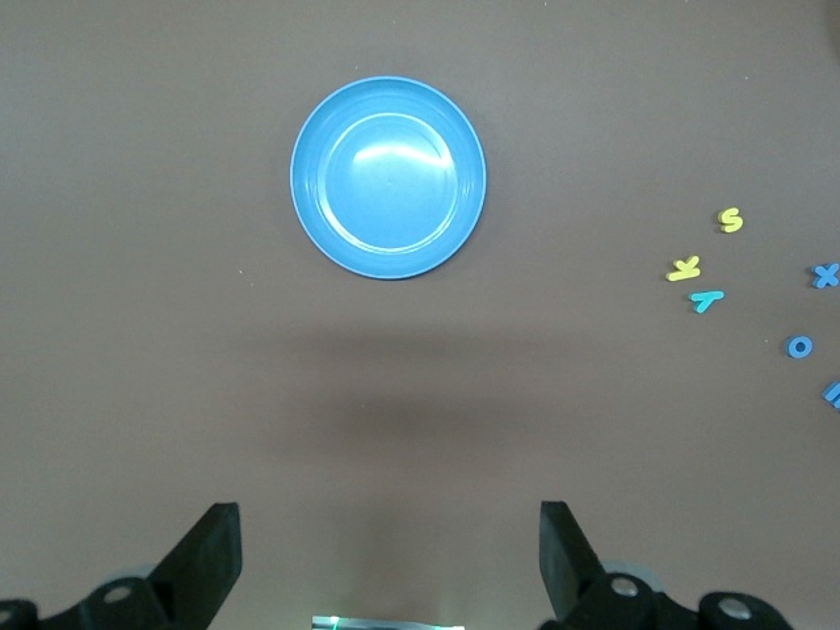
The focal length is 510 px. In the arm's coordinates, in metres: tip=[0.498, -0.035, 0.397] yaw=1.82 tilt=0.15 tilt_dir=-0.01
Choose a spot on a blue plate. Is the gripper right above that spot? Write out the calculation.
Blue plate: at (389, 171)
Going straight down, the gripper lands at: (428, 291)
Offset right in the image ≈ -0.038 m
Offset up in the image ≈ 0.127 m
Image right, in the arm's axes = (cos(yaw), sin(yaw)) = (cos(1.82), sin(1.82)) = (-0.247, 0.969)
Image up, in the arm's axes = (-sin(yaw), cos(yaw)) = (-0.969, -0.247)
Move = offset right × image right + offset up × image up = -0.038 × (-0.247, 0.969) + 0.127 × (-0.969, -0.247) = (-0.114, -0.068) m
Target = tip + move = (0.498, -0.035) + (-0.114, -0.068) = (0.384, -0.103) m
Distance to move = √((-0.114)² + (-0.068)²) = 0.133 m
Lined up (within 0.02 m)? 0.133 ≥ 0.02, so no
